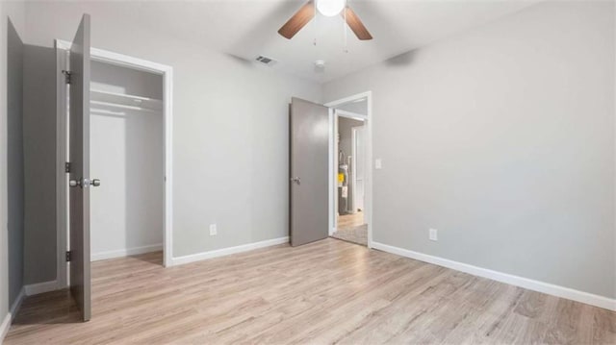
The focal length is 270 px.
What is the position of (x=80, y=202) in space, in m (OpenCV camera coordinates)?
(-1.52, 0.20, 1.83)

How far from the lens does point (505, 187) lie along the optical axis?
8.08 ft

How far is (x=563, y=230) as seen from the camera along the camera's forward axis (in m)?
2.17

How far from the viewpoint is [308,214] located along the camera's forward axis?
153 inches

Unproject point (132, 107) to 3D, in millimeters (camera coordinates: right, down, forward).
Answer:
(-2098, -782, 3273)

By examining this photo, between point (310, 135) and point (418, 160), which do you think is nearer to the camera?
point (418, 160)

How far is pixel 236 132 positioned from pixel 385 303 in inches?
96.9

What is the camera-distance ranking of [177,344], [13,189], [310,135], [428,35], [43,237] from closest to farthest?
[177,344] → [13,189] → [43,237] → [428,35] → [310,135]

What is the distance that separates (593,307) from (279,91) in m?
3.71

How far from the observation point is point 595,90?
6.67ft

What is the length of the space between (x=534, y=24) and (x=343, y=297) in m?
2.76

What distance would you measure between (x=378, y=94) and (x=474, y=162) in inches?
55.8

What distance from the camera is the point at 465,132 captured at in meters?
2.73

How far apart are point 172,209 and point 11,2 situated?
1946mm

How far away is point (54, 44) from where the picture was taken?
2.27 metres

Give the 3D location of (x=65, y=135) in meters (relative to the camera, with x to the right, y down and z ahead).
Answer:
(-2.02, -0.31, 2.29)

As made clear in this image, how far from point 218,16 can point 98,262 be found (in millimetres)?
2872

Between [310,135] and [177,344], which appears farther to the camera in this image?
[310,135]

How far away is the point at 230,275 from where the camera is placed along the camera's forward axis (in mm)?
2631

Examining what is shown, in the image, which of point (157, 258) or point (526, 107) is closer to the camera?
point (526, 107)

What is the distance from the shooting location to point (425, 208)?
3.05 meters

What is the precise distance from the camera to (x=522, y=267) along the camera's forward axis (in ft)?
7.78

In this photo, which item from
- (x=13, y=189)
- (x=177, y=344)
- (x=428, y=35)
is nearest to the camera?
(x=177, y=344)
